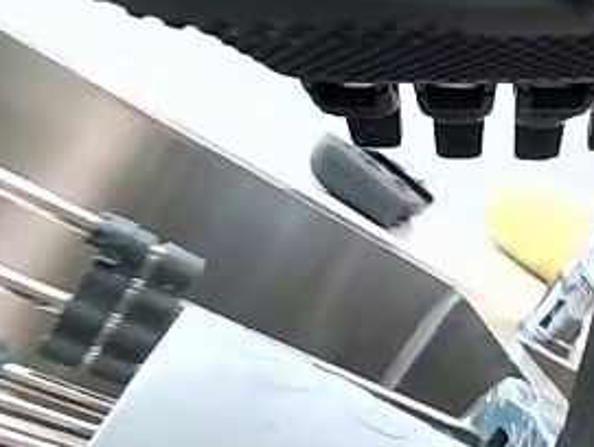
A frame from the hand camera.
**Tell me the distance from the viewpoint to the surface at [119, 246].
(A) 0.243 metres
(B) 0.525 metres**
A

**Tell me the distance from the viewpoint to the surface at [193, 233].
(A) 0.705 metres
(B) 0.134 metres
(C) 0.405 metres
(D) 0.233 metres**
C

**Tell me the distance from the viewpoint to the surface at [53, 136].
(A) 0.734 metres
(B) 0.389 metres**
B

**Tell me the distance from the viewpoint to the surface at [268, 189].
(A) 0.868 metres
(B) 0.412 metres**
B

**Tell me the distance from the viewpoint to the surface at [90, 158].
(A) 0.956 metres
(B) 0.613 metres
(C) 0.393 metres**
C

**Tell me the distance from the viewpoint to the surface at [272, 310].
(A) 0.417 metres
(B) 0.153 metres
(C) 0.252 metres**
A

